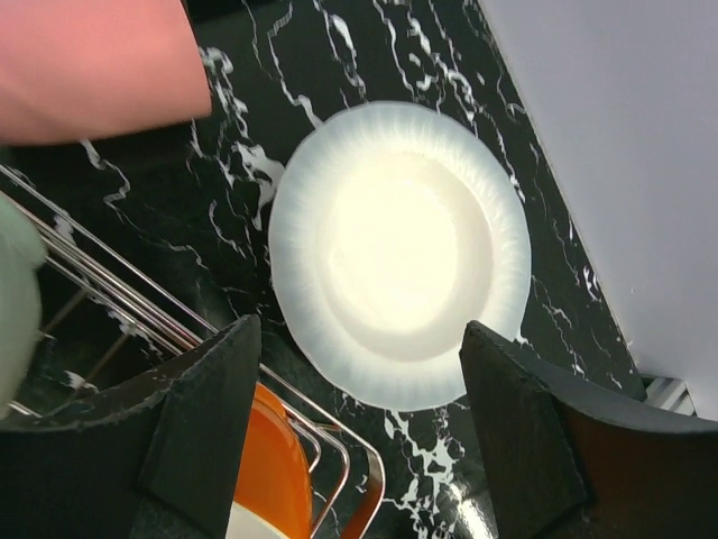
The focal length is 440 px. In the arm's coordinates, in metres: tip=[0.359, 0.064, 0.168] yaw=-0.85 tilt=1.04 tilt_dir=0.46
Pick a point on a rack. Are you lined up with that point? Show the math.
Rack: at (136, 304)
Going straight down, the gripper lands at: (281, 329)
Offset right in the image ≈ -0.079 m
Offset up in the image ≈ 0.015 m
Image right, in the arm's axes = (cos(yaw), sin(yaw)) = (cos(-0.85), sin(-0.85)) = (0.660, -0.751)
Image up, in the arm's axes = (-sin(yaw), cos(yaw)) = (0.751, 0.660)
Move = offset right × image right + offset up × image up = -0.079 × (0.660, -0.751) + 0.015 × (0.751, 0.660) = (-0.041, 0.069) m
New position = tip + move = (0.359, 0.064) + (-0.041, 0.069) = (0.318, 0.133) m
Length of the move = √((-0.041)² + 0.069²) = 0.080 m
Lined up (within 0.02 m)? 0.080 ≥ 0.02, so no
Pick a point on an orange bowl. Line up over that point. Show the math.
Orange bowl: at (270, 473)
Going straight down, the gripper lands at: (281, 329)
Offset right in the image ≈ -0.024 m
Offset up in the image ≈ -0.053 m
Image right, in the arm's axes = (cos(yaw), sin(yaw)) = (cos(-0.85), sin(-0.85)) = (0.660, -0.751)
Image up, in the arm's axes = (-sin(yaw), cos(yaw)) = (0.751, 0.660)
Move = offset right × image right + offset up × image up = -0.024 × (0.660, -0.751) + (-0.053) × (0.751, 0.660) = (-0.056, -0.017) m
New position = tip + move = (0.359, 0.064) + (-0.056, -0.017) = (0.303, 0.047) m
Length of the move = √((-0.056)² + (-0.017)²) = 0.059 m
Lined up to begin with (within 0.02 m)? 0.059 ≥ 0.02, so no
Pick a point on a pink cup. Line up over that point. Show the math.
Pink cup: at (95, 62)
Going straight down, the gripper lands at: (281, 329)
Offset right in the image ≈ -0.097 m
Offset up in the image ≈ 0.123 m
Image right, in the arm's axes = (cos(yaw), sin(yaw)) = (cos(-0.85), sin(-0.85)) = (0.660, -0.751)
Image up, in the arm's axes = (-sin(yaw), cos(yaw)) = (0.751, 0.660)
Move = offset right × image right + offset up × image up = -0.097 × (0.660, -0.751) + 0.123 × (0.751, 0.660) = (0.028, 0.154) m
New position = tip + move = (0.359, 0.064) + (0.028, 0.154) = (0.387, 0.218) m
Length of the move = √(0.028² + 0.154²) = 0.157 m
Lined up to begin with (within 0.02 m)? 0.157 ≥ 0.02, so no
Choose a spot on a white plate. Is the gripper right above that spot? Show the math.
White plate: at (398, 253)
Going straight down, the gripper lands at: (281, 329)
Offset right in the image ≈ 0.095 m
Offset up in the image ≈ 0.055 m
Image right, in the arm's axes = (cos(yaw), sin(yaw)) = (cos(-0.85), sin(-0.85)) = (0.660, -0.751)
Image up, in the arm's axes = (-sin(yaw), cos(yaw)) = (0.751, 0.660)
Move = offset right × image right + offset up × image up = 0.095 × (0.660, -0.751) + 0.055 × (0.751, 0.660) = (0.104, -0.035) m
New position = tip + move = (0.359, 0.064) + (0.104, -0.035) = (0.463, 0.029) m
Length of the move = √(0.104² + (-0.035)²) = 0.110 m
Lined up (within 0.02 m)? 0.110 ≥ 0.02, so no
